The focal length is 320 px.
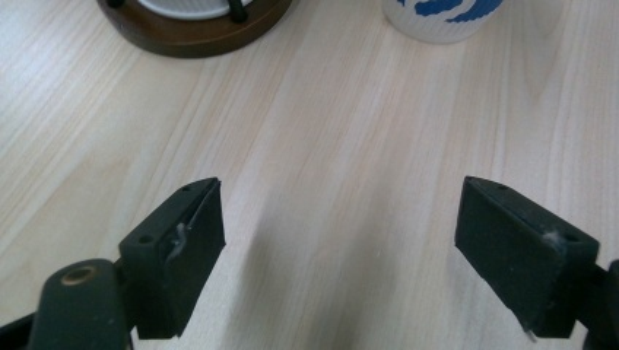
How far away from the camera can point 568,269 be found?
0.202 ft

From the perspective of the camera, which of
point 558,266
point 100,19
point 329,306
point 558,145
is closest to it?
point 558,266

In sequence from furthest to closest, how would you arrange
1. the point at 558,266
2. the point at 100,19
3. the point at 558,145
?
1. the point at 100,19
2. the point at 558,145
3. the point at 558,266

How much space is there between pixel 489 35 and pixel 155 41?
0.553ft

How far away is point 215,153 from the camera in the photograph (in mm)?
142

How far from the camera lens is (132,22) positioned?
0.508 feet

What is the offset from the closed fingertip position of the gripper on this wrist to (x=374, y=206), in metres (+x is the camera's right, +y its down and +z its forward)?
(0.017, 0.006, 0.019)

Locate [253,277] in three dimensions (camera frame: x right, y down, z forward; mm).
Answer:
(-22, 40, 124)

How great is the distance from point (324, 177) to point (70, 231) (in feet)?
0.355

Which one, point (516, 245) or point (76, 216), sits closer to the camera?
point (516, 245)

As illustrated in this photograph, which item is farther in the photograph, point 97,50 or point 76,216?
point 97,50

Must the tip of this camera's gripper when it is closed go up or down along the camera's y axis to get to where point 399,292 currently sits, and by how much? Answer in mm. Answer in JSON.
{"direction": "down", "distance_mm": 38}

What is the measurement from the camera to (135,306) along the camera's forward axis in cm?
6.5

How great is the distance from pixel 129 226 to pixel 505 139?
0.169 metres

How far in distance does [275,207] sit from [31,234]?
3.98 inches

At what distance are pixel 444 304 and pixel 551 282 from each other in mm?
63

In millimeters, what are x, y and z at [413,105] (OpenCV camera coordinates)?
(49, -33, 149)

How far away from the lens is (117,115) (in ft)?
0.485

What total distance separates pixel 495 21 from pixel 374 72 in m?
0.075

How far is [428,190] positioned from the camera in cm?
13.5

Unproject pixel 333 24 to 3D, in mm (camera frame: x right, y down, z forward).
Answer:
(12, -80, 167)

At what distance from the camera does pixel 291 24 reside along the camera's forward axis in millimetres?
167

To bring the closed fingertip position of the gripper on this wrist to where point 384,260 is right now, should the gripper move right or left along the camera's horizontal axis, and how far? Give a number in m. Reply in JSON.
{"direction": "right", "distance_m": 0.020}

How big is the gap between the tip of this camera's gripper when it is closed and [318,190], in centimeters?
2.3

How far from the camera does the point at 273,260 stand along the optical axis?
126 mm

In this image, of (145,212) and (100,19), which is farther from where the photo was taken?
(100,19)

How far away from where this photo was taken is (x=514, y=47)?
16.1 cm
